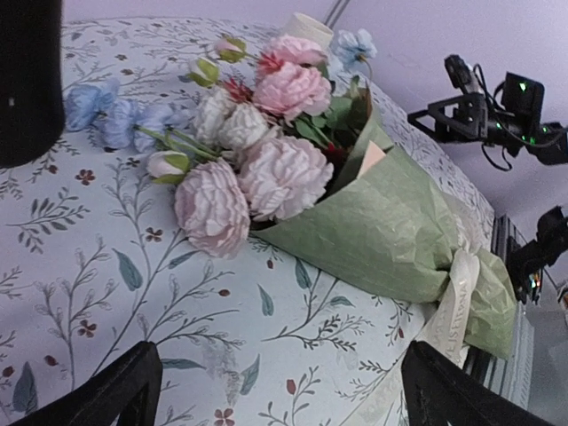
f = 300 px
### If this photo were flipped horizontally, which side of the vase seen at 32,117 would the cream ribbon seen at 442,332 appear on, right or left?
left

### To move the view from the vase seen at 32,117 over to the cream ribbon seen at 442,332, should the frame pan right or left?
right

### Counting pixel rows from the top of the image, which of the vase seen at 32,117 or the cream ribbon seen at 442,332 has the higher row index?
the cream ribbon

